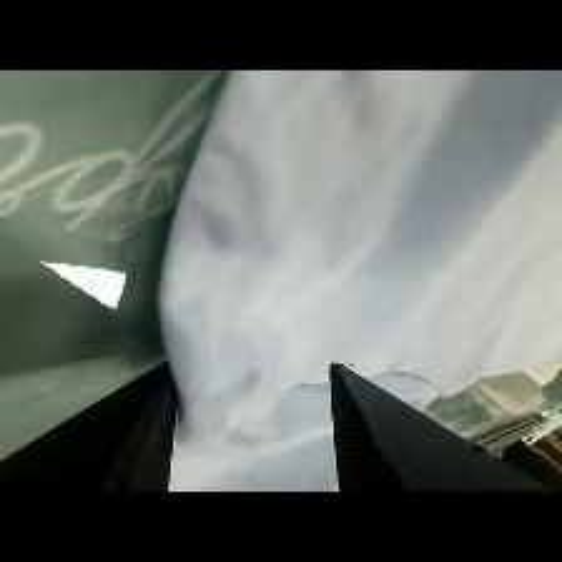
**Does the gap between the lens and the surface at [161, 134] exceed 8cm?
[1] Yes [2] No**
1

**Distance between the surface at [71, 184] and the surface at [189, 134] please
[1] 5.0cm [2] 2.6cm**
2

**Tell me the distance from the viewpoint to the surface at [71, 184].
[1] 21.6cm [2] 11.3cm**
2

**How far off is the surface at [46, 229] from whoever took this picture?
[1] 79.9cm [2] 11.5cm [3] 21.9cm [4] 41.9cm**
2

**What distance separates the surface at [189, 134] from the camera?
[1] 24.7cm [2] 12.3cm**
2

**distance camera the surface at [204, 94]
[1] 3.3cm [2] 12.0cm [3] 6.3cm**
2

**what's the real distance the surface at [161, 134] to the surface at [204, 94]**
1.2cm

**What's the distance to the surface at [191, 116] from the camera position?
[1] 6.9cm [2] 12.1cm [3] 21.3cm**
2

